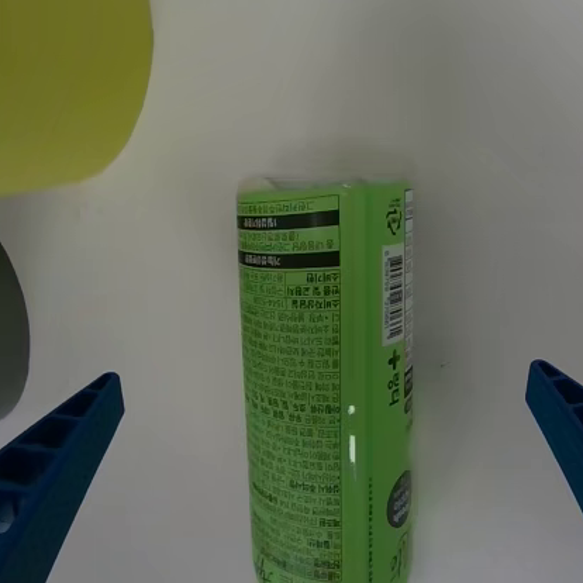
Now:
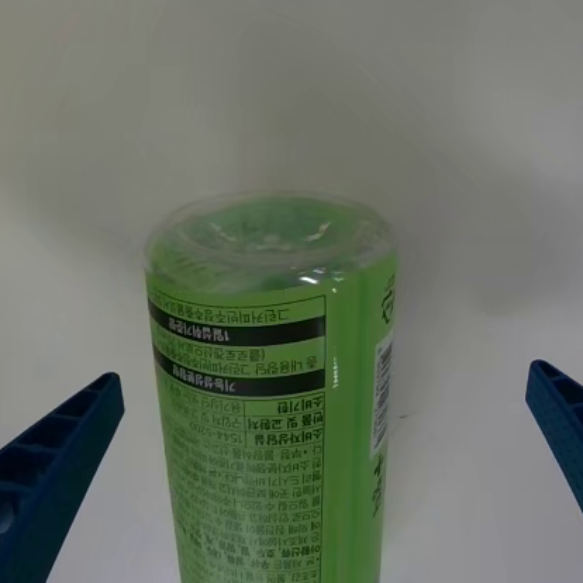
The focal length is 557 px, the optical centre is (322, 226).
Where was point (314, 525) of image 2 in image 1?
[335, 387]
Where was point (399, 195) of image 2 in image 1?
[428, 170]
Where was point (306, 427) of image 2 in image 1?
[326, 296]
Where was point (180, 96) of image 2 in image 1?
[282, 112]
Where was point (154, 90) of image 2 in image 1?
[265, 110]
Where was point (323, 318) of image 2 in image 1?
[337, 211]
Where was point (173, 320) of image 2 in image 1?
[246, 219]
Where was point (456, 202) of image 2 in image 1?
[471, 173]
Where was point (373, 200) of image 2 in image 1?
[411, 176]
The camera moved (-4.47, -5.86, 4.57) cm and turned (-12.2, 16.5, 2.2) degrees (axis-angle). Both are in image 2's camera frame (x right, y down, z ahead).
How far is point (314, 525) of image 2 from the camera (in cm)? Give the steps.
Match in image 1: (335, 387)
Lens distortion: small
Without the rotation = (335, 387) rotated by (12.2, -16.5, -2.2) degrees = (177, 269)
Disparity in y = 269 - 525 = -256 px
Pixels from centre = 269 - 226 = 43 px
Depth = (focal length * move down - pixels from centre * move ahead) / disparity = (557 * (-5.86) - 43 * 4.57) / (-256) = (-3264.02 - 196.51) / (-256) = -3460.53 / (-256) = 13.5 cm
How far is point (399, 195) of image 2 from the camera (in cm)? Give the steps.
Match in image 1: (428, 170)
Lens distortion: small
Without the rotation = (428, 170) rotated by (12.2, -16.5, -2.2) degrees = (262, 45)
Disparity in y = 45 - 195 = -150 px
Pixels from centre = 45 - 226 = -181 px
Depth = (focal length * move down - pixels from centre * move ahead) / disparity = (557 * (-5.86) - (-181) * 4.57) / (-150) = (-3264.02 - (-827.17)) / (-150) = -2436.85 / (-150) = 16.2 cm
